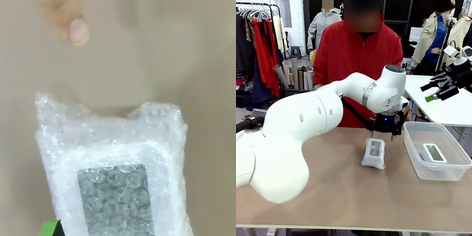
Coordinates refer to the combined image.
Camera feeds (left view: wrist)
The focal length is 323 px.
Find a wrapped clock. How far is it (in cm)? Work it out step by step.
Pixel: (114, 222)
Edges: (57, 217), (184, 203)
Size in pixels = sqrt((184 - 57)**2 + (217 - 203)**2) = 128 px
True size ~ 7.8 cm
Distance from the camera = focal length * true size / size in pixels = 323 * 7.8 / 128 = 19.7 cm
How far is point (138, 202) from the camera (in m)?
0.182
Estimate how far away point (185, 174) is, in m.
0.235
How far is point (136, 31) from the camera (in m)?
0.219
